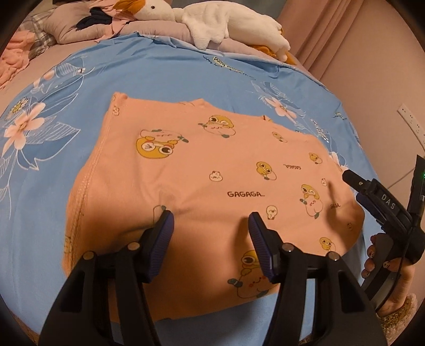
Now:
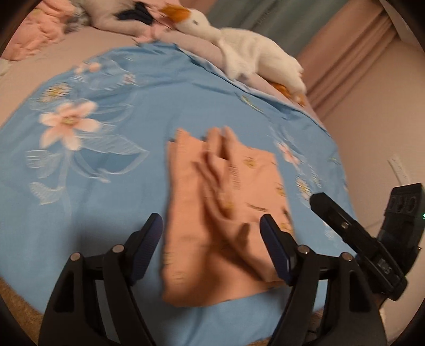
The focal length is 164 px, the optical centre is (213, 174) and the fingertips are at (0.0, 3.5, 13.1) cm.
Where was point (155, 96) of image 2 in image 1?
[102, 78]
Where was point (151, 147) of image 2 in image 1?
[86, 125]
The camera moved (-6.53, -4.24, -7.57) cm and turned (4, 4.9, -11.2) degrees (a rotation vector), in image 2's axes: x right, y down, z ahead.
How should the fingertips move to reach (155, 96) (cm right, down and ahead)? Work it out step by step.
Match in image 1: (102, 78)
Lens distortion: too large to triangulate
Estimated depth ≈ 27.5 cm
Right of the camera ≈ -11.0 cm
Down from the camera ≈ -14.9 cm
Offset = (right, down, depth) − fingertips = (-11.0, -14.9, 27.5) − (0.0, 3.5, 13.1) = (-11.0, -18.4, 14.4) cm
Between the fingers? no
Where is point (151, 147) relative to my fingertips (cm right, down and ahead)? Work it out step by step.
Match in image 1: (86, 125)
Lens distortion: too large to triangulate
Estimated depth ≈ 21.2 cm
Right of the camera ≈ -8.5 cm
Down from the camera ≈ -3.7 cm
Offset = (right, down, depth) − fingertips = (-8.5, -3.7, 21.2) − (0.0, 3.5, 13.1) = (-8.5, -7.2, 8.1) cm
Between the fingers? no
